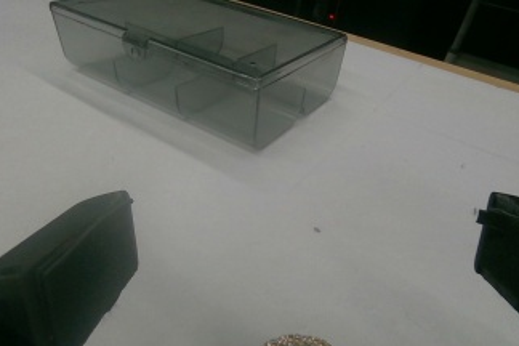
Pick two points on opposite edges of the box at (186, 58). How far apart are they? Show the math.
Real span ≈ 20.5 cm
Edge pixels: (55, 21), (327, 98)
Span in pixels = √((327 - 55)² + (98 - 21)²) = 283 px
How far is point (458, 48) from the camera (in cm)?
144.8
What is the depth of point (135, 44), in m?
0.212
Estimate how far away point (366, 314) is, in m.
0.140
